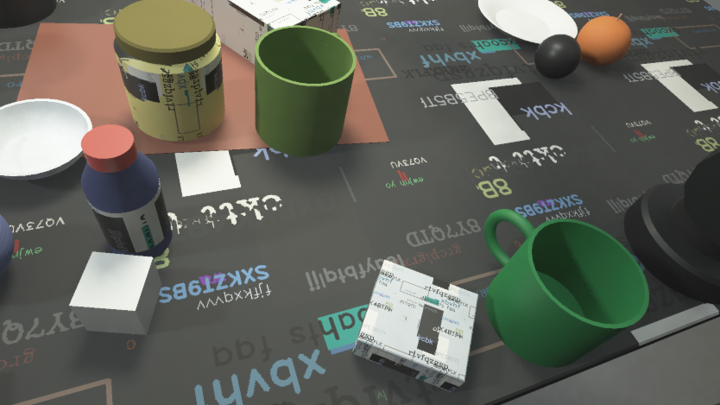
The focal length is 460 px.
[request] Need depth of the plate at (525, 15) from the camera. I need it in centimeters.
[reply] 71.5 cm
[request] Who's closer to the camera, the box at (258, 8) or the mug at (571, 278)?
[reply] the mug
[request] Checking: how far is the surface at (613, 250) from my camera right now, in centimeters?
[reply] 35.5 cm
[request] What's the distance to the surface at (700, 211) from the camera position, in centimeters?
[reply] 39.0 cm
